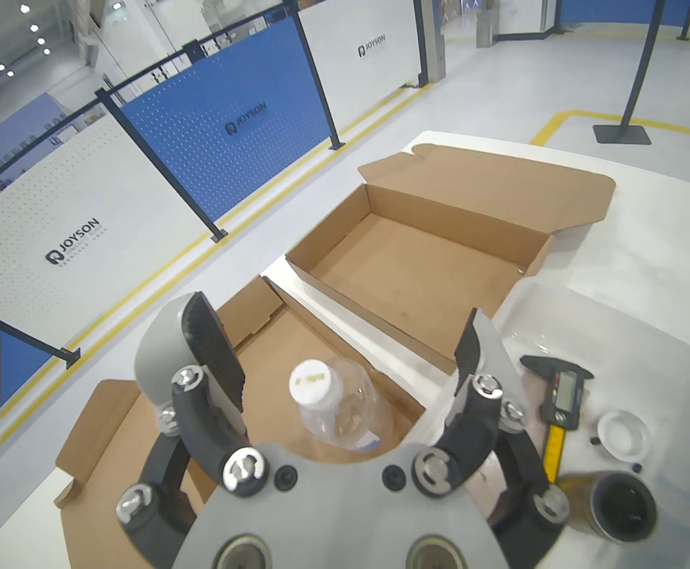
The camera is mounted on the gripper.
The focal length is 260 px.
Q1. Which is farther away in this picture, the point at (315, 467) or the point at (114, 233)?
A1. The point at (114, 233)

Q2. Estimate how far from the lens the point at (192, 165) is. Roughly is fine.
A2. 6 ft

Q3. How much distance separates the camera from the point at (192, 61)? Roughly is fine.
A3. 5 ft

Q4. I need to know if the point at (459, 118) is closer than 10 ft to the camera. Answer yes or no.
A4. Yes

